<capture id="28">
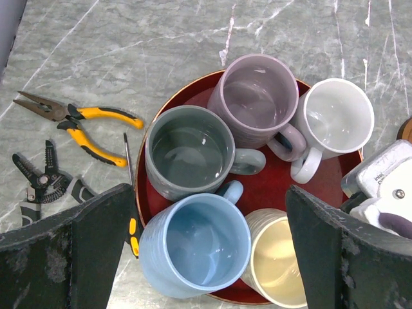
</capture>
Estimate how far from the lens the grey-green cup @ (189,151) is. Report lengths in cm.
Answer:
36.5 centimetres
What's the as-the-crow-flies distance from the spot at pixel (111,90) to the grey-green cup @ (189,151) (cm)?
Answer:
13.3 centimetres
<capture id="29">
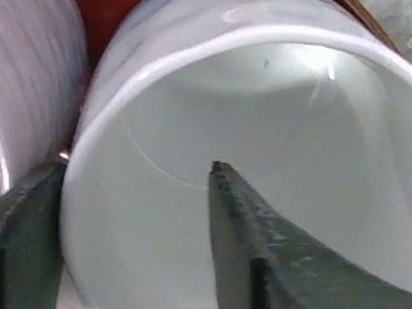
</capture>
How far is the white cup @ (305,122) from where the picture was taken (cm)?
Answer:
20.5 centimetres
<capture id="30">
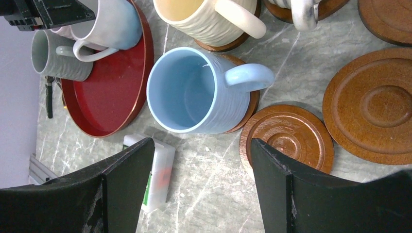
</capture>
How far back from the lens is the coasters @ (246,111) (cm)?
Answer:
27.1 centimetres
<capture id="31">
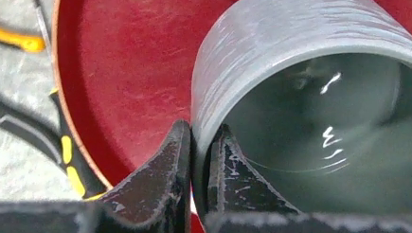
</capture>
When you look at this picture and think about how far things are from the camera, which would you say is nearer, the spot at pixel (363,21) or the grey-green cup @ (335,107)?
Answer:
the spot at pixel (363,21)
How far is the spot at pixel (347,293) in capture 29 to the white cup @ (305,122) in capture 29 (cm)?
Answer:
13.2 centimetres
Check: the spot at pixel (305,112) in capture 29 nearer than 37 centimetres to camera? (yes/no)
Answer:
yes
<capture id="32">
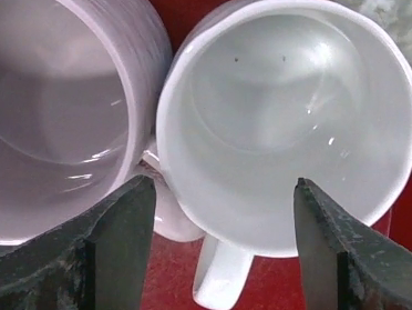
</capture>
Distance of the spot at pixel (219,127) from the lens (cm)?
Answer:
23.2 centimetres
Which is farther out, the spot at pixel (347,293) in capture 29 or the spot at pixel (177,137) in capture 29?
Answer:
the spot at pixel (177,137) in capture 29
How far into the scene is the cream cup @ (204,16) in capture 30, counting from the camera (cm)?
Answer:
21.4 centimetres
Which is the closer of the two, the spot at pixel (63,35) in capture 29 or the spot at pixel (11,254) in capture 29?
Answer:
the spot at pixel (11,254) in capture 29
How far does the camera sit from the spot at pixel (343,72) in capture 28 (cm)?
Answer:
42.0 centimetres
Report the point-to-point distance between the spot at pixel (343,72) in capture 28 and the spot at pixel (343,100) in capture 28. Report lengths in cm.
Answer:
12.0 centimetres
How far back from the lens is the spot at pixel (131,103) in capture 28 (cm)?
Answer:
37.8 centimetres
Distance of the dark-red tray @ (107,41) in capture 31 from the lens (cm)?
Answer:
29.9 centimetres
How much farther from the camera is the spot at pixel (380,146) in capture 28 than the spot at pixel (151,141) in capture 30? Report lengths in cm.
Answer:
25.7 centimetres
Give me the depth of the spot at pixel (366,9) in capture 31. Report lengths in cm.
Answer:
13.7 centimetres
